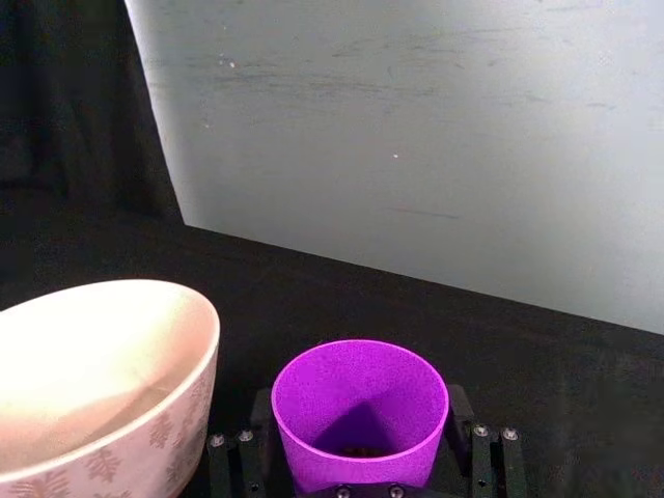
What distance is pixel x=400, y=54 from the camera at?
60.4 centimetres
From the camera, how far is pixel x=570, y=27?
49.8 centimetres
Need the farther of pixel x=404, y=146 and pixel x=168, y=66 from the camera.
pixel x=168, y=66
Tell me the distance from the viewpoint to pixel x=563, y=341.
30.3 centimetres
